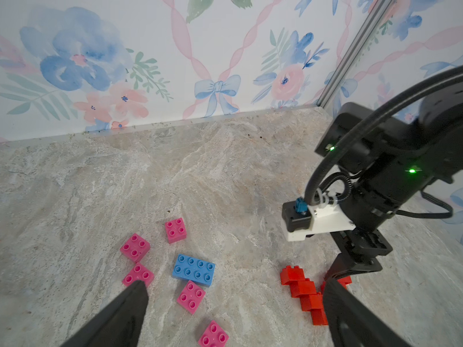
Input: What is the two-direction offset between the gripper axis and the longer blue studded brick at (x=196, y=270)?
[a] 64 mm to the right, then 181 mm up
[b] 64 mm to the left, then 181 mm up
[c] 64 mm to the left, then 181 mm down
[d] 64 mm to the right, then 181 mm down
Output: [c] 64 mm to the left, then 181 mm down
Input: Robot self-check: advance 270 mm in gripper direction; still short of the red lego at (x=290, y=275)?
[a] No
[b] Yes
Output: [a] No
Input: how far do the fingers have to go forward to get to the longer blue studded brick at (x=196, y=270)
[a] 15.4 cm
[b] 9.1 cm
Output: [a] 15.4 cm
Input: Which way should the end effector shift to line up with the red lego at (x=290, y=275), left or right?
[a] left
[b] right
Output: [b] right
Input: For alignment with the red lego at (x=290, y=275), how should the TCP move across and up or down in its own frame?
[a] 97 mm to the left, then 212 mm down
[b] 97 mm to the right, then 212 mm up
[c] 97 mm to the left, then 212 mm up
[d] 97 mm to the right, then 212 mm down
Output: [d] 97 mm to the right, then 212 mm down
